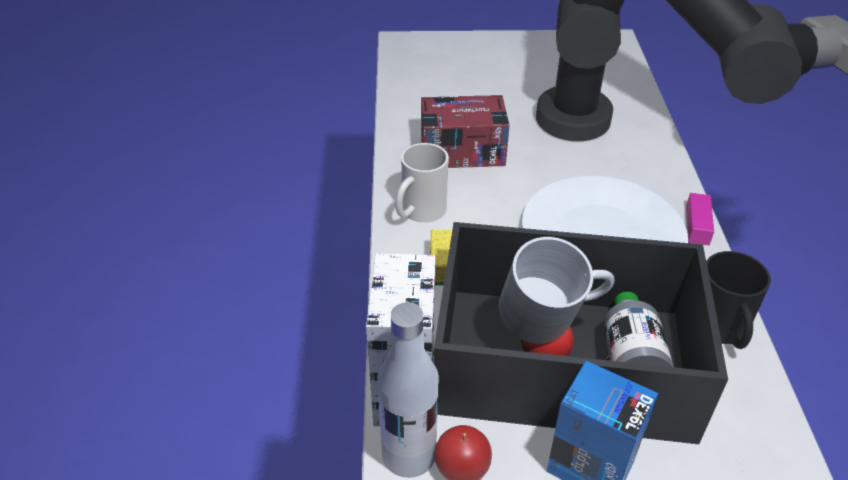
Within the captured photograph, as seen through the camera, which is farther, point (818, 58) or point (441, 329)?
point (818, 58)

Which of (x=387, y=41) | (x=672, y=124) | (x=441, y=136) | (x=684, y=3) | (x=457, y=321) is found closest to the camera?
(x=457, y=321)

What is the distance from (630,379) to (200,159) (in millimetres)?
1876

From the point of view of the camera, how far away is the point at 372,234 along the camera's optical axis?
1120 mm

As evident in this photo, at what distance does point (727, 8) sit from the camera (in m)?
1.047

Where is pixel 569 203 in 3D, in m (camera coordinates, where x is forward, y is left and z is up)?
(1.161, -0.216, 0.054)

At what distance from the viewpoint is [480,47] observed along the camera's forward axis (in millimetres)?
1507

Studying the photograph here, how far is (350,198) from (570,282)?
56.31 inches

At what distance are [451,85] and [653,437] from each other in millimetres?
760

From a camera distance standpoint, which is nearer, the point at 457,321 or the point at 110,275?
the point at 457,321

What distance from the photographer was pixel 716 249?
1101 millimetres

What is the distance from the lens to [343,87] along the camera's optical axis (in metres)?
2.707

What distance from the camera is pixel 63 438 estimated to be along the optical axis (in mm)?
1688

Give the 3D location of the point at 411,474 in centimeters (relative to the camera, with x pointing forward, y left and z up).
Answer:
(83.6, 1.3, -25.1)

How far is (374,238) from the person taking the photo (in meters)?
1.114

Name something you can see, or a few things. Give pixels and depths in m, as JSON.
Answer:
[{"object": "box", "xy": [599, 426], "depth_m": 0.748}, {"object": "bottle", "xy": [408, 396], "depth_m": 0.743}]

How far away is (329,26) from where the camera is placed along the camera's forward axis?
3022mm

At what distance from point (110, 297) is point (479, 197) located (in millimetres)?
1213
